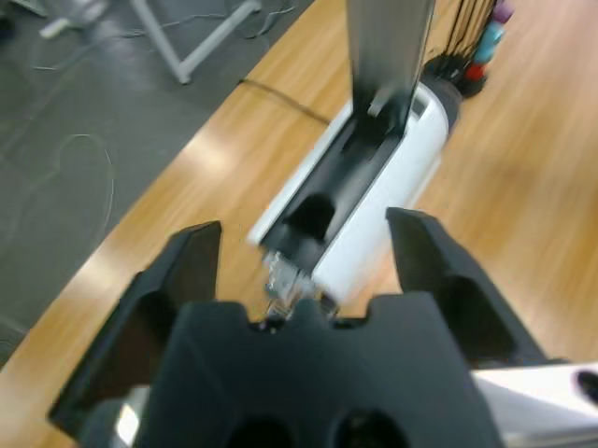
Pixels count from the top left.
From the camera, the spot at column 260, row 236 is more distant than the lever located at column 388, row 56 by 2.0 inches.
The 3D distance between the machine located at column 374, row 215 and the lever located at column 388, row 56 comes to 4.1 inches.
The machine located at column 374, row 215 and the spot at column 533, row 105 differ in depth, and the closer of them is the machine located at column 374, row 215.
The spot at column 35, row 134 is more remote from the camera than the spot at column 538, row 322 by 51.7 inches.
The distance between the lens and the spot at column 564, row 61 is 18.9 inches.
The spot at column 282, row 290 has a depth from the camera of 9.1 inches.
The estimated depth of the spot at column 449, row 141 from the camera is 18.0 inches.
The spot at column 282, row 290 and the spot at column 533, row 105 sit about 21.1 inches from each other.
